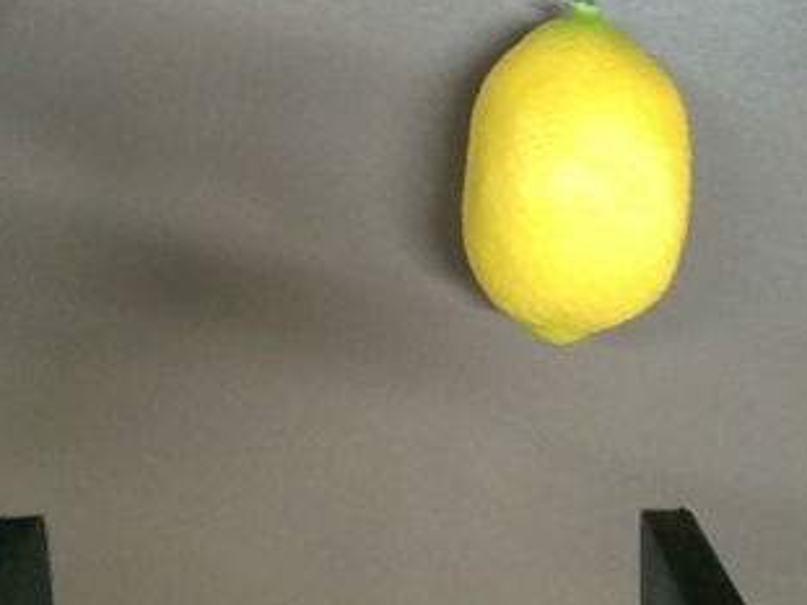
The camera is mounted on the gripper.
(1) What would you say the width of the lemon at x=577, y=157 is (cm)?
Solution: 5.6 cm
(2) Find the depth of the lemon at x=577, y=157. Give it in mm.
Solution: 246 mm
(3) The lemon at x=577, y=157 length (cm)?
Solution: 9.2 cm
